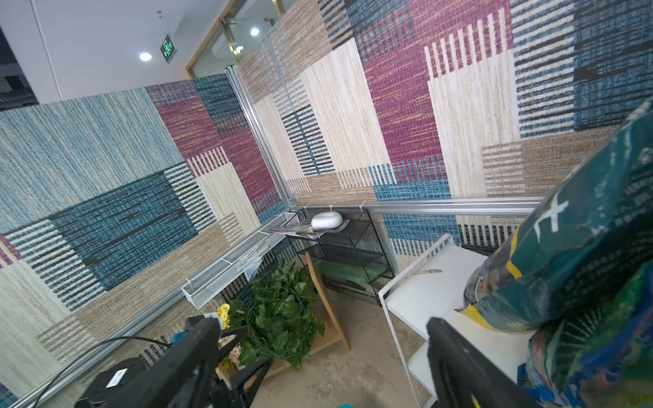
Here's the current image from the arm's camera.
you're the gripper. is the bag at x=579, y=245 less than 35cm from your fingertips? Yes.
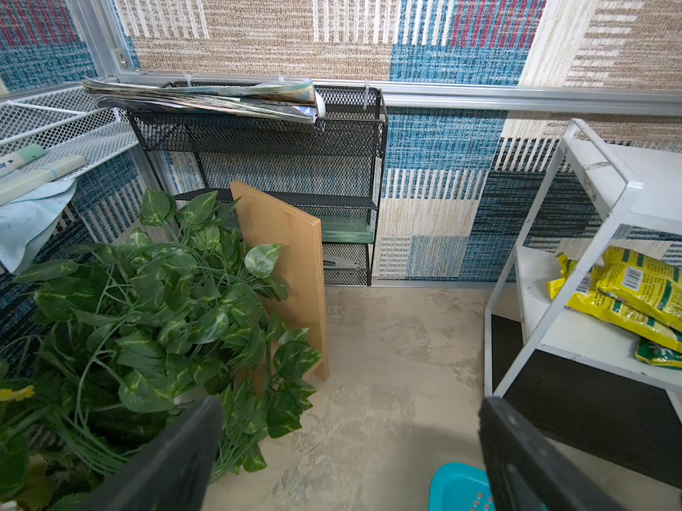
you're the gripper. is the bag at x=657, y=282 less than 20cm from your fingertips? No.
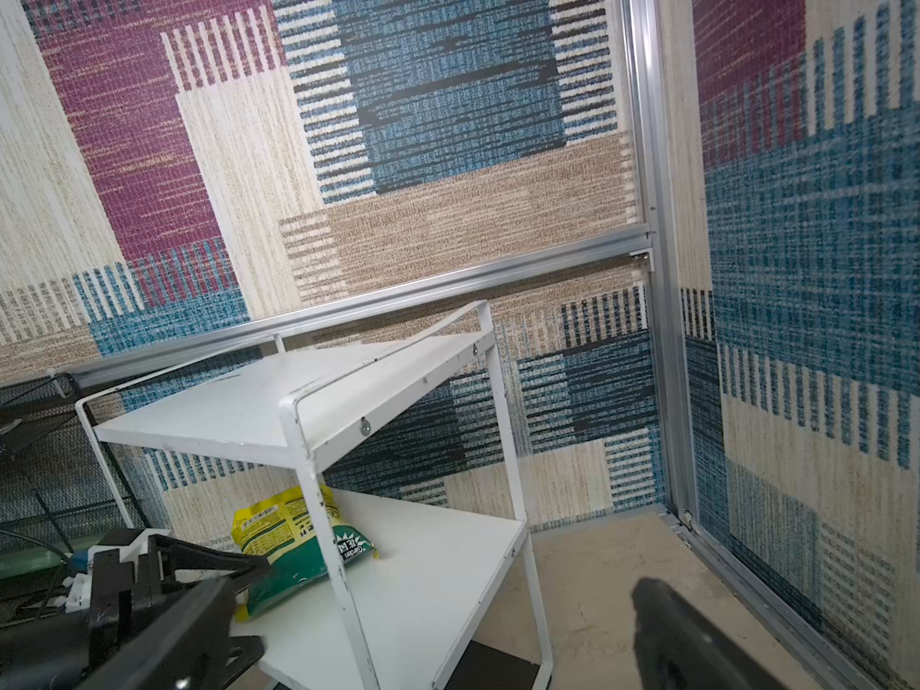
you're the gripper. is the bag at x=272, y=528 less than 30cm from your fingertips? No.
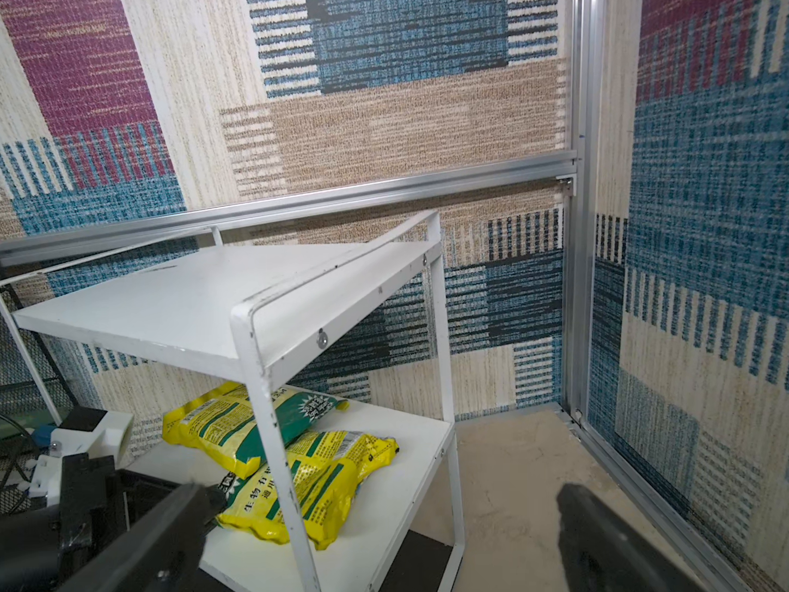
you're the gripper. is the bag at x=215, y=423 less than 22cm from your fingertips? No.
